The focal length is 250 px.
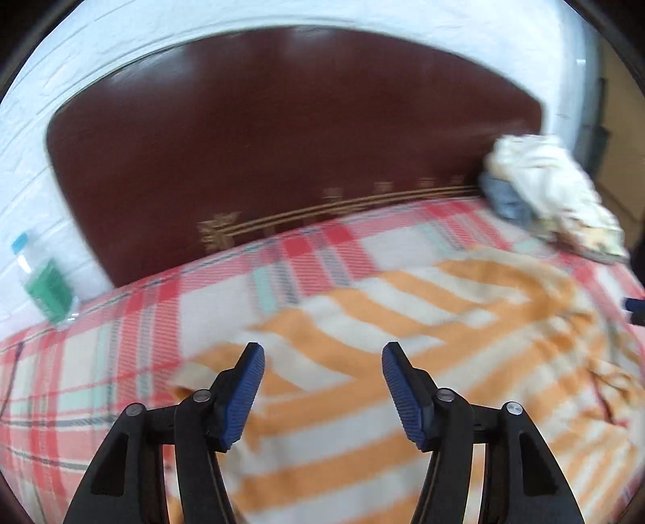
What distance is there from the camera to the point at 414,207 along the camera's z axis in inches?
12.15

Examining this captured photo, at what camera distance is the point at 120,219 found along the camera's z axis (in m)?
0.201

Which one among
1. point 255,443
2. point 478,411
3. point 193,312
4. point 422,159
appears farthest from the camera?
point 422,159

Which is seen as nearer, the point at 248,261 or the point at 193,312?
the point at 193,312

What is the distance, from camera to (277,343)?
0.580ft

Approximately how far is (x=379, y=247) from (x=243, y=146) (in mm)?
176

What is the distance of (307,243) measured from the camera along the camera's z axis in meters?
0.266

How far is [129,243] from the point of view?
22.4cm

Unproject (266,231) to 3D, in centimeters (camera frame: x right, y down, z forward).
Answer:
(-6.8, -6.3, 28.9)

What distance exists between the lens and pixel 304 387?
0.165 metres

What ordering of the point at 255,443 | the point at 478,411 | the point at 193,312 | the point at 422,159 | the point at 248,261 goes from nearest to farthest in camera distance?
the point at 478,411, the point at 255,443, the point at 193,312, the point at 248,261, the point at 422,159

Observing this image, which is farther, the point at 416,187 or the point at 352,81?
the point at 416,187

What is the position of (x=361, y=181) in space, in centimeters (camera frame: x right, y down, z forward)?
(4.7, -12.4, 28.5)

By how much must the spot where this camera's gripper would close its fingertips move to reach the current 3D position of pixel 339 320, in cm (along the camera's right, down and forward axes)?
(1.3, -0.6, 5.9)

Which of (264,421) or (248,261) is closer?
(264,421)

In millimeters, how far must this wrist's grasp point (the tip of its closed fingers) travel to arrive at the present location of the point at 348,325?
63

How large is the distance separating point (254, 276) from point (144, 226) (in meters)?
0.146

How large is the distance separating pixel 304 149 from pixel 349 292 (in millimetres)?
158

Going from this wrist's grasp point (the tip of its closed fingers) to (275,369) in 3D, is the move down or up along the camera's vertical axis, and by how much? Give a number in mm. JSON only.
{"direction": "down", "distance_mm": 28}

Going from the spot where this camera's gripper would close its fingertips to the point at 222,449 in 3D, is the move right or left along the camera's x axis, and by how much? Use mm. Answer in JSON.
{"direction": "left", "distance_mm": 30}

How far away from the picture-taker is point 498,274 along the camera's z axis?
0.203 meters

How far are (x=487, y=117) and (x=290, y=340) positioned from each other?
41.6cm

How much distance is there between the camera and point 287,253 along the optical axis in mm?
258

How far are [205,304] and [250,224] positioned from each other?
109mm

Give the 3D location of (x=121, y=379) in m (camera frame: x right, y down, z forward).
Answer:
(-0.188, 0.090, 0.161)

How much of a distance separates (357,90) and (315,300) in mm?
219

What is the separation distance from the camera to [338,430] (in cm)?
14.4
